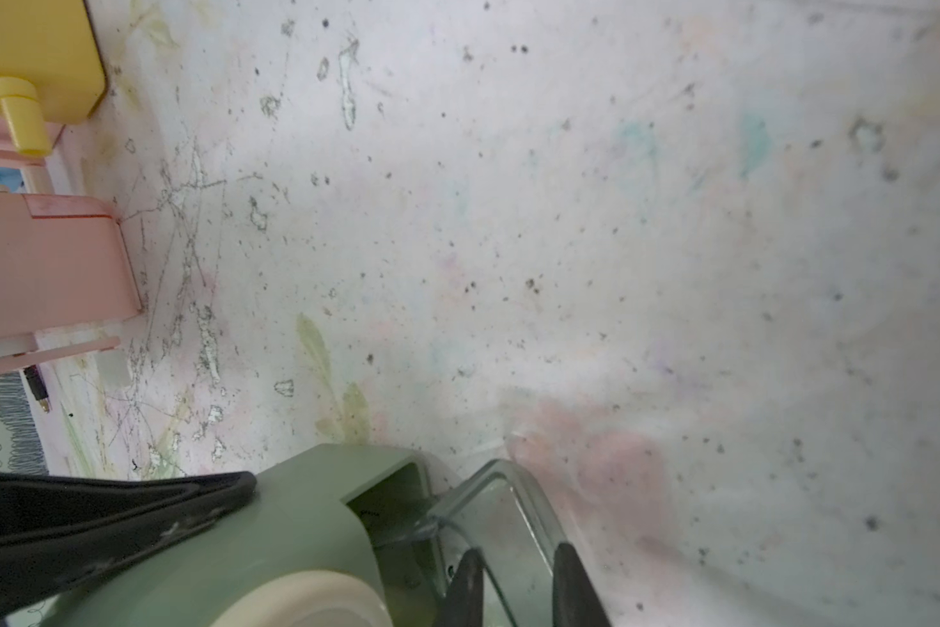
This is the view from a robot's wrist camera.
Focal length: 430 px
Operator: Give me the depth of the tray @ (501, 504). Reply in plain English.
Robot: Approximately 12.1 centimetres.
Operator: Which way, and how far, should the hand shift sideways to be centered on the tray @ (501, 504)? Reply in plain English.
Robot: About 0.4 centimetres to the left, I think.
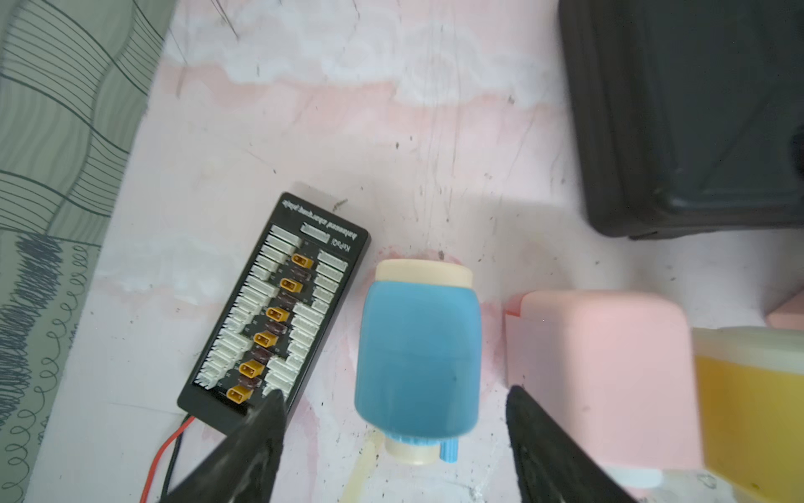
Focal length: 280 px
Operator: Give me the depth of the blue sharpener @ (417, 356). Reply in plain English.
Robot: Approximately 11.1 centimetres.
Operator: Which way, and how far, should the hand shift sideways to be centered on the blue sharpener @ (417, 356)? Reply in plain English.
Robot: About 0.8 centimetres to the right, I think.
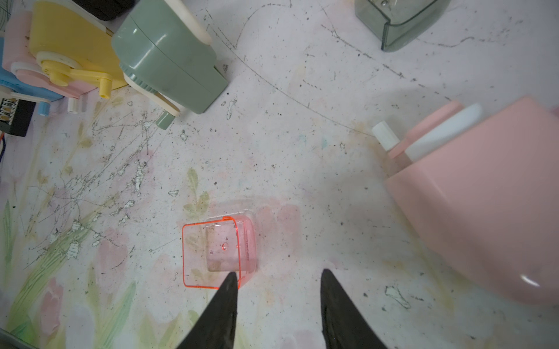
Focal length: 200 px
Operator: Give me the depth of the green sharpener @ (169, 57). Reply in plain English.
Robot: Approximately 16.0 centimetres.
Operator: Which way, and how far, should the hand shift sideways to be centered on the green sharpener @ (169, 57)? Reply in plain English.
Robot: About 8.9 centimetres to the left, I think.
